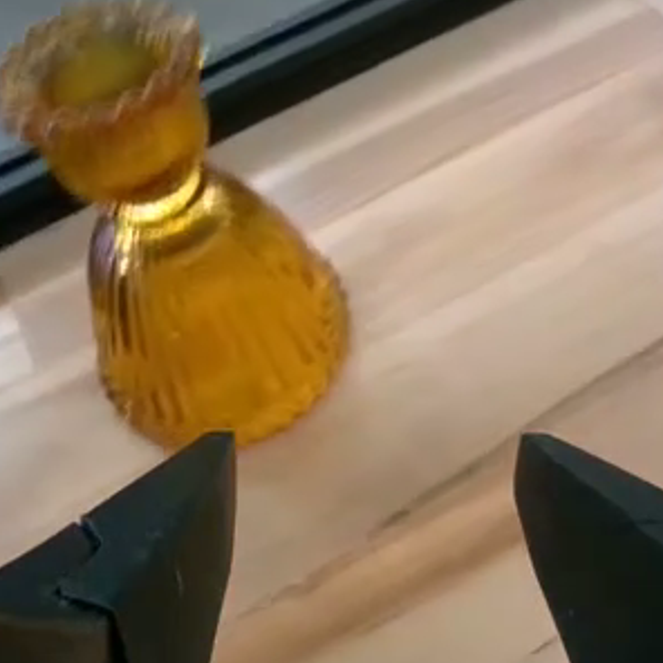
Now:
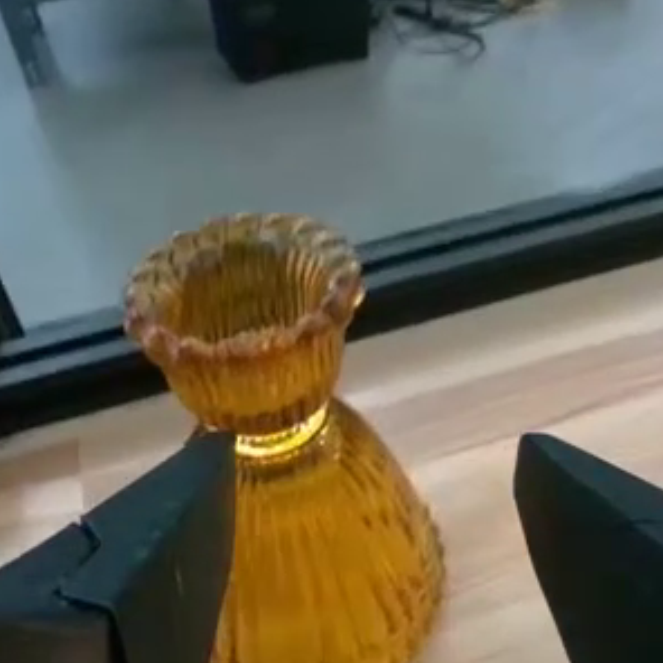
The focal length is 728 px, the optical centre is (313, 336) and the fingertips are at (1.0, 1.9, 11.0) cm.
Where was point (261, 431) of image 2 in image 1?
[152, 201]
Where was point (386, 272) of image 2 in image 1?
[250, 60]
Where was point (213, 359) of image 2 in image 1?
[81, 133]
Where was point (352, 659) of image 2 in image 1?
[279, 394]
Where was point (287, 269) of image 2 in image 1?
[136, 47]
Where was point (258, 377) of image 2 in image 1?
[129, 145]
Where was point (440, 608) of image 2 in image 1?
[348, 339]
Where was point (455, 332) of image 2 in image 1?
[330, 107]
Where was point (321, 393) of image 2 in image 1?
[191, 151]
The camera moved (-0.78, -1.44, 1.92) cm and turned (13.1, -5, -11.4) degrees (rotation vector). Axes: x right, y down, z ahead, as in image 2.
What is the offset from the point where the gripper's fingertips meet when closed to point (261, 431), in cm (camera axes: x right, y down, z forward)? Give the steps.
Same point in image 1: (152, 201)
Lens distortion: small
Without the rotation = (152, 201) rotated by (-13.1, 5, 11.4) degrees = (232, 347)
Parallax in y = 347 - 431 = -84 px
Pixels from centre = 347 - 336 = 11 px
Depth = (focal length * move down - pixels from centre * move ahead) / parallax = (728 * (-1.44) - 11 * 1.92) / (-84) = (-1048.32 - 21.12) / (-84) = -1069.44 / (-84) = 12.7 cm
Right of the camera = (x - centre x) * depth / focal length = (261 - 313) * 12.7 / 728 = -0.9 cm
Down from the camera = (y - centre y) * depth / focal length = (431 - 336) * 12.7 / 728 = 1.7 cm
From the fingertips = (right, down, depth) - fingertips = (-0.9, 1.7, 12.7) - (1.0, 1.9, 11.0) = (-1.9, -0.2, 1.7) cm
Between the fingers? no
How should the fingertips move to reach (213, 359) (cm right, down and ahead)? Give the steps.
Same point in image 1: (81, 133)
Lens distortion: small
Without the rotation = (81, 133) rotated by (-13.1, 5, 11.4) degrees = (183, 273)
Parallax in y = 273 - 359 = -86 px
Pixels from centre = 273 - 336 = -63 px
Depth = (focal length * move down - pixels from centre * move ahead) / parallax = (728 * (-1.44) - (-63) * 1.92) / (-86) = (-1048.32 - (-120.96)) / (-86) = -927.36 / (-86) = 10.8 cm
Right of the camera = (x - centre x) * depth / focal length = (213 - 313) * 10.8 / 728 = -1.5 cm
Down from the camera = (y - centre y) * depth / focal length = (359 - 336) * 10.8 / 728 = 0.3 cm
From the fingertips = (right, down, depth) - fingertips = (-1.5, 0.3, 10.8) - (1.0, 1.9, 11.0) = (-2.5, -1.6, -0.2) cm
Between the fingers? maybe
